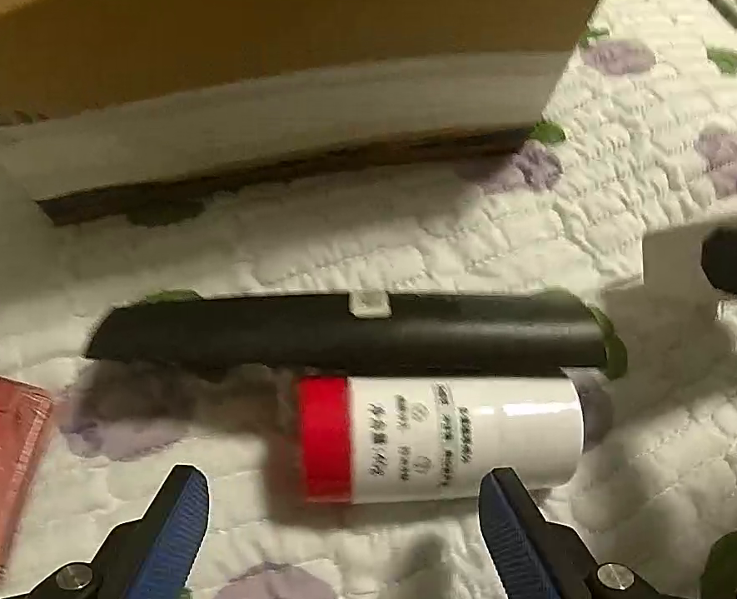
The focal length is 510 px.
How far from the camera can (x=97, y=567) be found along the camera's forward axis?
0.070 m

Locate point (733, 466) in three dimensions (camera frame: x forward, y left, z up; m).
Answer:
(0.133, -0.124, -0.052)

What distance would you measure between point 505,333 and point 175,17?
126mm

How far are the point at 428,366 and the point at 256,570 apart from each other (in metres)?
0.072

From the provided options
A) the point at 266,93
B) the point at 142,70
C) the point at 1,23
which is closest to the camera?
the point at 1,23

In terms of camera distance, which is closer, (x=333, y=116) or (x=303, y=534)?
(x=303, y=534)

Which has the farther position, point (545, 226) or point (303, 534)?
point (545, 226)

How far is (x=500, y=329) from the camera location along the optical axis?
0.448 feet

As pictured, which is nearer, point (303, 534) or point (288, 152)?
point (303, 534)

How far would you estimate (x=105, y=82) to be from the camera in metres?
0.128

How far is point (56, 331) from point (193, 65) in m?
0.101

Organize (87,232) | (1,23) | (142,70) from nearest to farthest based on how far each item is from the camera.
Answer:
1. (1,23)
2. (142,70)
3. (87,232)

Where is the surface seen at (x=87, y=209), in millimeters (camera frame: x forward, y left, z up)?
(177, 109, 37)

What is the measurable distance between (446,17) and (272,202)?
93 mm

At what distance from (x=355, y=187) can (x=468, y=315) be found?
0.082 m

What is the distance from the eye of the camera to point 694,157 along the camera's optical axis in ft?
0.652

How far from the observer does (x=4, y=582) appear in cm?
10.5

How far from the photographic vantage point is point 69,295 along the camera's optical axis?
6.45 inches

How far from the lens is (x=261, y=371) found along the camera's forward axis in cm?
15.6

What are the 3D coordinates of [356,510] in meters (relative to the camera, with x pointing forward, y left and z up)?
(0.134, 0.003, -0.058)

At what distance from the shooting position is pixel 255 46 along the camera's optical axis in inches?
5.29

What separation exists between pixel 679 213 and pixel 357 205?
0.137m

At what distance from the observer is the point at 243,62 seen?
0.455 feet
